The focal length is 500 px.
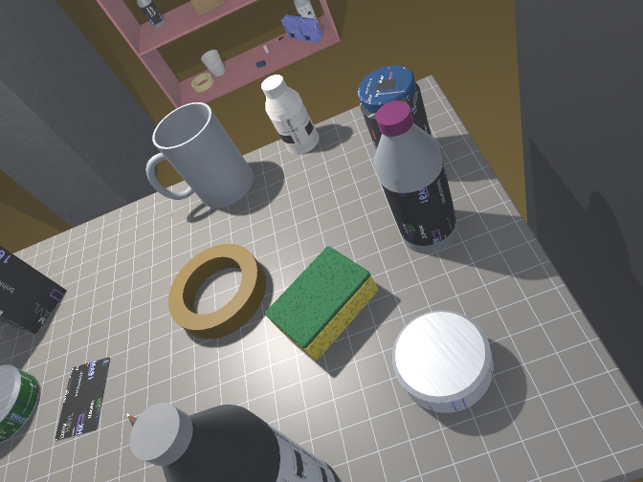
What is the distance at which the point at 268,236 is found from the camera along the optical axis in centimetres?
62.8

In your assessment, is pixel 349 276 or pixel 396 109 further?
pixel 349 276

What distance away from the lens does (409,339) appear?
442 millimetres

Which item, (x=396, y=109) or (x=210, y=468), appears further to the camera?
(x=396, y=109)

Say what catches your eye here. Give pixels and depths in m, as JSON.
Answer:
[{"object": "sponge", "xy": [322, 301], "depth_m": 0.497}, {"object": "can", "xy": [443, 361], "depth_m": 0.420}, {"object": "mug", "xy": [200, 157], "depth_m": 0.622}]

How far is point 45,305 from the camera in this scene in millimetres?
680

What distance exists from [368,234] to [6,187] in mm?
2258

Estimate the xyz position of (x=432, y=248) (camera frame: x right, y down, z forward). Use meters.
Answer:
(0.118, 0.007, 0.521)

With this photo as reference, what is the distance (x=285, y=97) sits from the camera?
25.08 inches

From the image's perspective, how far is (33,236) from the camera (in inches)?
78.13

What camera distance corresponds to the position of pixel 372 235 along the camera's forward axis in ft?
1.870

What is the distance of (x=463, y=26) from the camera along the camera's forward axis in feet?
5.941

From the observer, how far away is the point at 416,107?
1.737 ft

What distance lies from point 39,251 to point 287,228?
41.8 centimetres

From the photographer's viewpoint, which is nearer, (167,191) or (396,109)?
(396,109)

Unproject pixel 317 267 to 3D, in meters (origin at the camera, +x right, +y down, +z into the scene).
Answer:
(-0.004, 0.027, 0.525)

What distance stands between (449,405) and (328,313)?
0.142m

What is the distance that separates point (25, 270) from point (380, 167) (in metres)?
0.483
